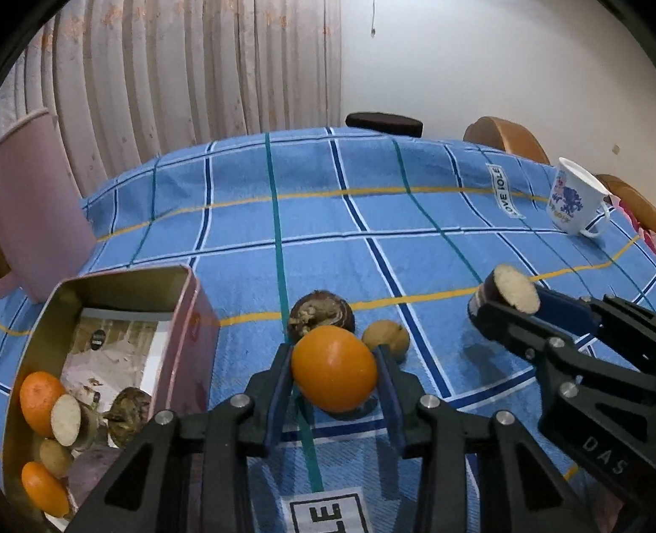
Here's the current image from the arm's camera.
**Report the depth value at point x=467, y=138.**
About 163.0 cm.

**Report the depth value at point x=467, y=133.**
About 158.9 cm.

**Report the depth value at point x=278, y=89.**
About 135.4 cm.

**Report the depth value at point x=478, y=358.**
About 13.5 cm.

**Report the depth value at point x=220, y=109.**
About 103.1 cm.

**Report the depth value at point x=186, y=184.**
About 27.2 cm.

